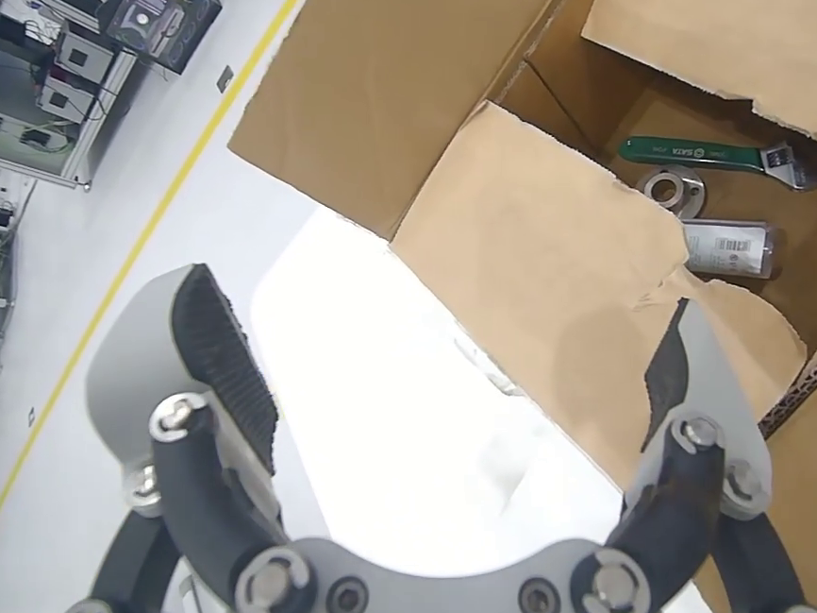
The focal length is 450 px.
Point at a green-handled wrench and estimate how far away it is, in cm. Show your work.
Location: (776, 161)
Endpoints: (628, 138), (805, 169)
Apparent size = sqrt((805 - 628)^2 + (169 - 138)^2) = 180 px
Actual size ≈ 12.8 cm
Distance from the camera = focal length * actual size / apparent size = 450 * 12.8 / 180 = 32.0 cm
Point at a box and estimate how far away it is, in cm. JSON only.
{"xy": [437, 95], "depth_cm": 29.3}
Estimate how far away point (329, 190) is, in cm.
30.4
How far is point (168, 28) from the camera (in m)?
2.288
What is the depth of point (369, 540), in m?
0.483
